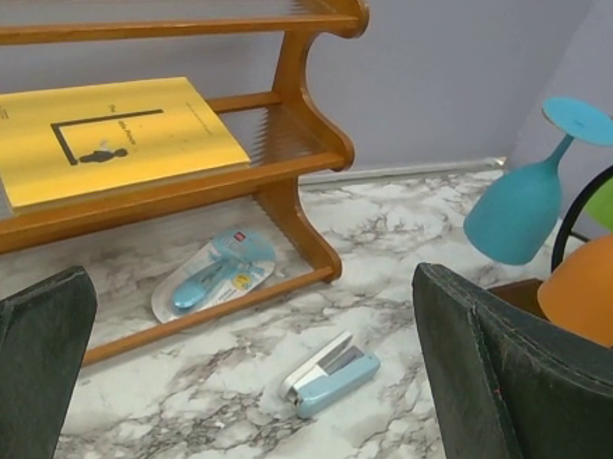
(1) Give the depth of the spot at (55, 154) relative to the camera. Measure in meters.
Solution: approx. 0.451 m
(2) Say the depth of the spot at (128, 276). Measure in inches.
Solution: approx. 23.2 in
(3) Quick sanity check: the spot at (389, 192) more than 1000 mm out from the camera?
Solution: no
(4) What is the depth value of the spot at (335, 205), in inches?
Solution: approx. 30.7 in
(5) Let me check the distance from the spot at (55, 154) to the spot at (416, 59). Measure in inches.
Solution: approx. 20.2 in
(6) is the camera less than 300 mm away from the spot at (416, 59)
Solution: no
